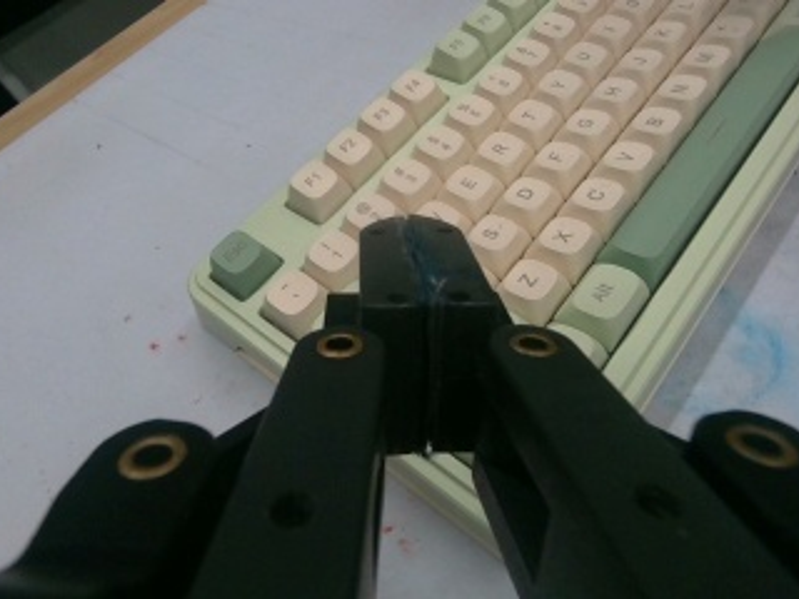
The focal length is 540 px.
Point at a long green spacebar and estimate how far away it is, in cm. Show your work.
Position in the image: (642, 248)
Edge pixels: (690, 135), (735, 167)
Apparent size = sqrt((735 - 690)**2 + (167 - 135)**2) = 55 px
True size ~ 1.7 cm
Distance from the camera = focal length * true size / apparent size = 540 * 1.7 / 55 = 16.7 cm
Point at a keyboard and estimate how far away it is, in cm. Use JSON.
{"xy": [595, 128], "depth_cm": 18.1}
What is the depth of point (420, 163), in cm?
19.1
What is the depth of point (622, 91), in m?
0.19
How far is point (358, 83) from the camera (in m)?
0.29
